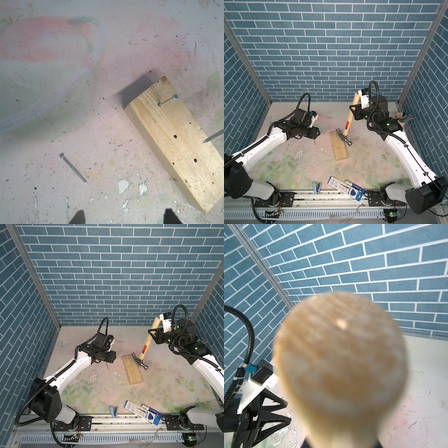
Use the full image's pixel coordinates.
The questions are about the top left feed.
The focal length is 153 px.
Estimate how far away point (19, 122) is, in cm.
23.6
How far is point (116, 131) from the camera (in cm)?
26.3
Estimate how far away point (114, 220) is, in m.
0.247
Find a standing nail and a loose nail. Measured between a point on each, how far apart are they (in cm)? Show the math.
Standing nail: pixel (168, 99), depth ≈ 24.0 cm
Loose nail: pixel (73, 169), depth ≈ 24.1 cm
Gap in the image plane ≈ 17.9 cm
Depth gap = 24.1 - 24.0 = 0.1 cm
Distance = sqrt(gap in the image plane^2 + depth gap^2) = sqrt(17.9^2 + 0.1^2) = 17.9 cm
